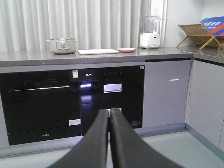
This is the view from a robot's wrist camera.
1. In this picture, how far from the camera is the round pink plate located at <126, 49> (feet)? Digits only.
5.9
2. How far does the black oven located at <42, 104> sit from the green-and-white sticker located at <74, 74> (feet)? Digits only.
1.2
3. Could you check which is nearer to the camera, the green-and-white sticker located at <74, 74> or the spot at pixel <128, 22>?
green-and-white sticker located at <74, 74>
4. Is the lidded cream pot located at <62, 45> less than 2 ft from the camera?
No.
5. Let me know the depth of the wooden rack located at <199, 34>. Measure in feet. Digits only.
6.3
6. What is the distance between the camera and the white blender located at <150, 32> (feet)? Digits only.
6.5
